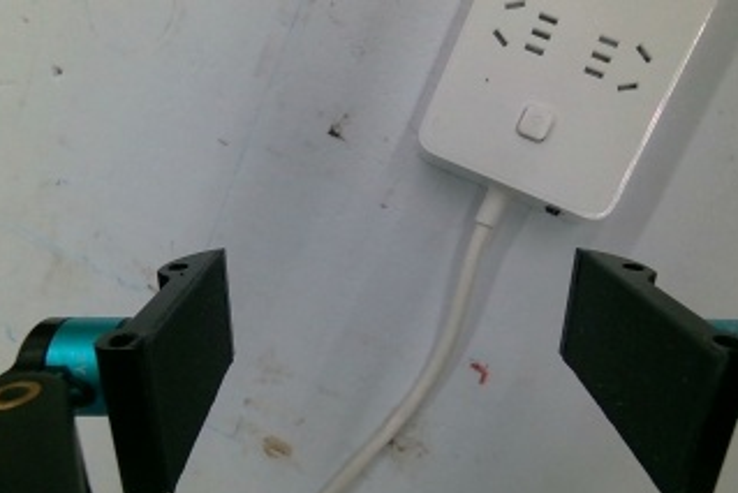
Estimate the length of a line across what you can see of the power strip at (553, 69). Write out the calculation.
Physical size ≈ 8.5 cm
Opposite edges: (461, 29), (658, 115)
Size in pixels = sqrt((658 - 461)^2 + (115 - 29)^2) = 215 px
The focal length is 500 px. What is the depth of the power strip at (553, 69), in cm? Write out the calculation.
Distance from the camera = focal length * physical size / size in pixels = 500 * 8.5 / 215 = 19.8 cm
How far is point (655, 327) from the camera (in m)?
0.082
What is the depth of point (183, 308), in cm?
8.7
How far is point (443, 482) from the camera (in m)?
0.249
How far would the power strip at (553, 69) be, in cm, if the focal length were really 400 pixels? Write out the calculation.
Distance from the camera = focal length * physical size / size in pixels = 400 * 8.5 / 215 = 15.8 cm
